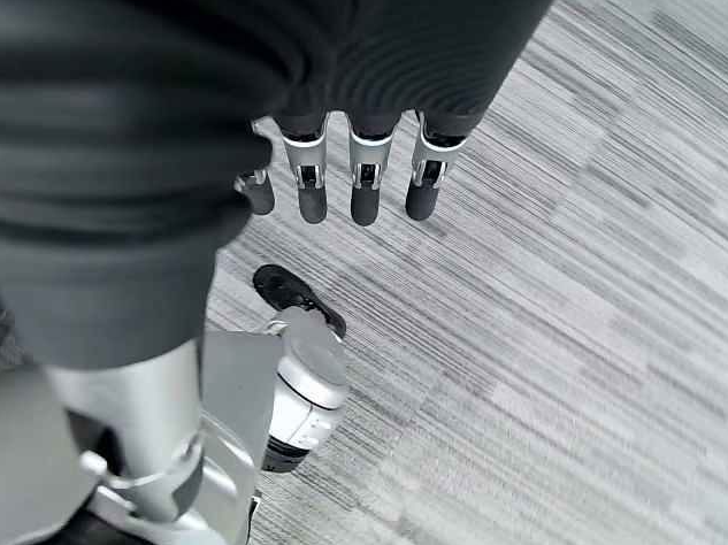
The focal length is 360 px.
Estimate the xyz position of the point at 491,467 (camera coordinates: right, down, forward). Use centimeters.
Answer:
(21.5, 33.1, 61.3)

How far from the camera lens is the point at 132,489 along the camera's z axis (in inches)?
3.01

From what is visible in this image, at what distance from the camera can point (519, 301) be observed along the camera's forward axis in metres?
0.624

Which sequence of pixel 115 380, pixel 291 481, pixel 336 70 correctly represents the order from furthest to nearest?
pixel 291 481
pixel 336 70
pixel 115 380

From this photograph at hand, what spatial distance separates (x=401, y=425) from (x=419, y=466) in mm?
74

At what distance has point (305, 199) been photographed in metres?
0.193

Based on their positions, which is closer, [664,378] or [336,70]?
[336,70]

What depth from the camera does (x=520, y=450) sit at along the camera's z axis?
61.5 centimetres

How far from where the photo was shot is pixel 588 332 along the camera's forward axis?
62.6cm

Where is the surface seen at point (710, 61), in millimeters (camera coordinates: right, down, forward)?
(588, -359, 650)

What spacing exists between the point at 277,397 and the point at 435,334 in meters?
0.380

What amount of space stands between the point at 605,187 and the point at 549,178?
3.73 inches

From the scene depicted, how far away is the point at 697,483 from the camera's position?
2.050 feet

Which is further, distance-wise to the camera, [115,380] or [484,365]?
[484,365]

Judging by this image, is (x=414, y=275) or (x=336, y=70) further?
(x=414, y=275)

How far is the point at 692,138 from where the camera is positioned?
0.644m

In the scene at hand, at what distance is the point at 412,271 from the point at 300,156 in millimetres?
475

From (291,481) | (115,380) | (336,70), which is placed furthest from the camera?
(291,481)

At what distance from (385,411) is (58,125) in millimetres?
629

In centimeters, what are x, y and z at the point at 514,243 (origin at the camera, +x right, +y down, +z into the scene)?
(25.2, -4.8, 62.7)

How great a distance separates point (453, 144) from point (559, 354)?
59.0 centimetres

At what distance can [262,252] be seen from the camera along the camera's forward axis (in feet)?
2.032

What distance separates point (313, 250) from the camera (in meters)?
0.620
